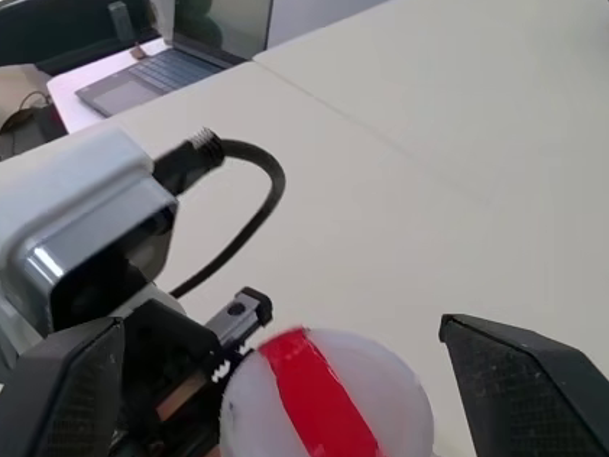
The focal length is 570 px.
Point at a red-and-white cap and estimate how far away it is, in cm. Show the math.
Pixel: (327, 434)
Endpoints: (221, 441), (430, 455)
Apparent size = √((430 − 221)² + (455 − 441)²) = 209 px
True size ≈ 3.9 cm
Distance from the camera = focal length × true size / apparent size = 570 × 3.9 / 209 = 10.6 cm
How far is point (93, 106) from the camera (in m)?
1.05
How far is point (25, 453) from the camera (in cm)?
6.1
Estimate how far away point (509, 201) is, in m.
0.41
